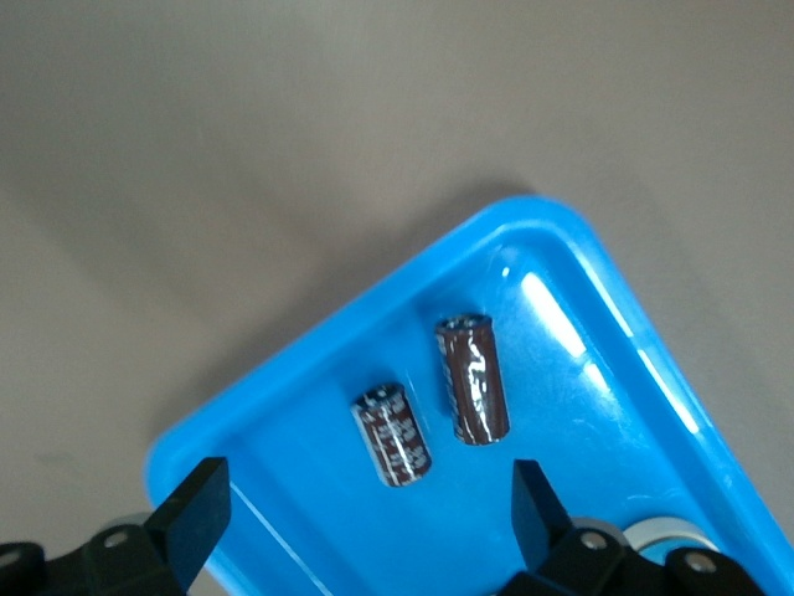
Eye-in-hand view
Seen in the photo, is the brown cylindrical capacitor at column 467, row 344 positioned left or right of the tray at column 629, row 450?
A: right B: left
B: left
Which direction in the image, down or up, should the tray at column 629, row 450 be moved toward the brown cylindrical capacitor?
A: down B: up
B: up
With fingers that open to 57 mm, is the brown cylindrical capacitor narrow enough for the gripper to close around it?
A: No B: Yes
B: Yes
